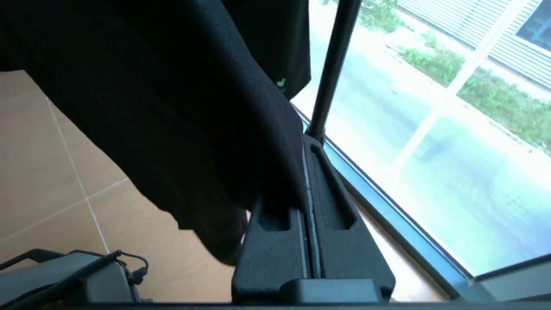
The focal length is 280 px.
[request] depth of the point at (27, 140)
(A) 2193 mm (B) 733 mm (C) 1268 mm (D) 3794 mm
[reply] (C) 1268 mm
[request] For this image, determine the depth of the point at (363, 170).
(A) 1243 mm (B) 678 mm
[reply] (A) 1243 mm
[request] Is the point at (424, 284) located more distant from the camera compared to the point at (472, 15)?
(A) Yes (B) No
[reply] (A) Yes
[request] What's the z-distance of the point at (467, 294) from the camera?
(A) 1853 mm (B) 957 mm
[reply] (B) 957 mm
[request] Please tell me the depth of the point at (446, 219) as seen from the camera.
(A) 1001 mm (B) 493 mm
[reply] (A) 1001 mm
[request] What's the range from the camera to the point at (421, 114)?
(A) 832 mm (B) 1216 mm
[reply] (A) 832 mm
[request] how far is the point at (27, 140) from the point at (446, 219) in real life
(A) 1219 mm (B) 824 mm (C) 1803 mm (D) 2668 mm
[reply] (C) 1803 mm
